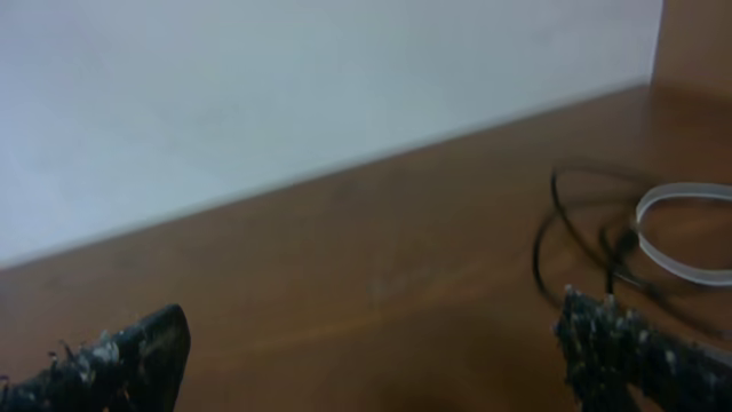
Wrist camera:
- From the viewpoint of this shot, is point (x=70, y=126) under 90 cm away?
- Yes
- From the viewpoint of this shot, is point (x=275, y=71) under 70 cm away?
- Yes
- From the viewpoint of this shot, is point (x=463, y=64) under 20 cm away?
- No
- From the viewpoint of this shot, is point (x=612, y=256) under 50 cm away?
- Yes
